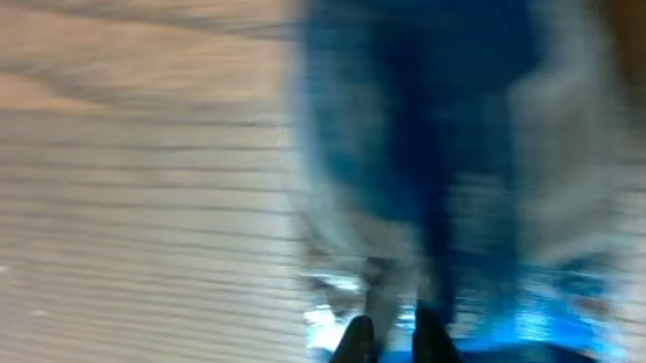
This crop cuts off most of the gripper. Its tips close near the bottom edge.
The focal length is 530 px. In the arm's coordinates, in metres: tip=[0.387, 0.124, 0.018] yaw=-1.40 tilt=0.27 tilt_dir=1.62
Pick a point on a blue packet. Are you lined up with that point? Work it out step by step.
Blue packet: at (454, 191)
Going straight down, the gripper lands at: (414, 265)
Offset right in the image ≈ 0.009 m
Offset up in the image ≈ 0.024 m
Image right, in the arm's axes = (cos(yaw), sin(yaw)) = (cos(-1.40), sin(-1.40)) = (0.170, -0.985)
Image up, in the arm's axes = (-sin(yaw), cos(yaw)) = (0.985, 0.170)
Move = offset right * image right + offset up * image up = 0.009 * (0.170, -0.985) + 0.024 * (0.985, 0.170) = (0.025, -0.005) m
New position = tip + move = (0.387, 0.124) + (0.025, -0.005) = (0.412, 0.119) m
Length of the move = sqrt(0.025^2 + (-0.005)^2) = 0.025 m
Lined up (within 0.02 m)? 0.025 >= 0.02, so no
